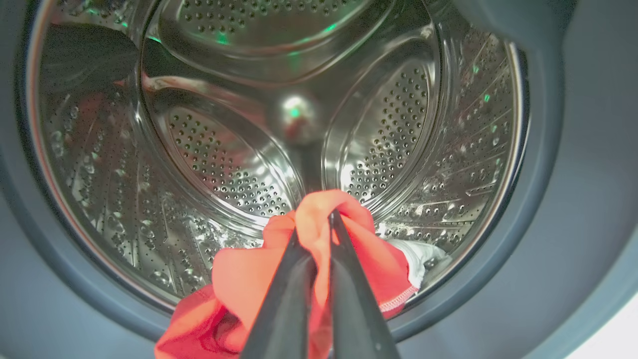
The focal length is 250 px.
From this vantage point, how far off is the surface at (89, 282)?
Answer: 17.4 cm
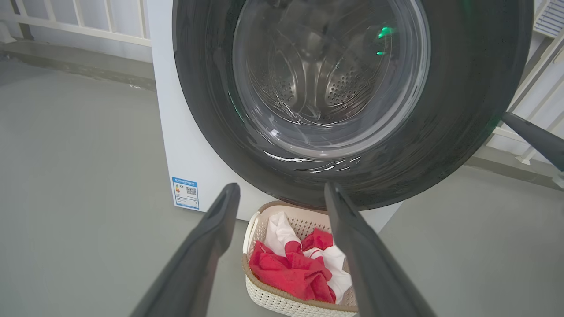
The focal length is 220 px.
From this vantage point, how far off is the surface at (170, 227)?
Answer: 57.2 cm
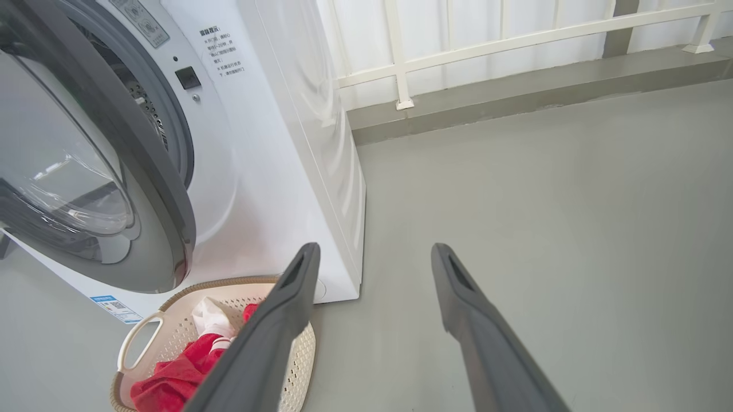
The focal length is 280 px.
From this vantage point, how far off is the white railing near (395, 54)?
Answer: 100.1 cm
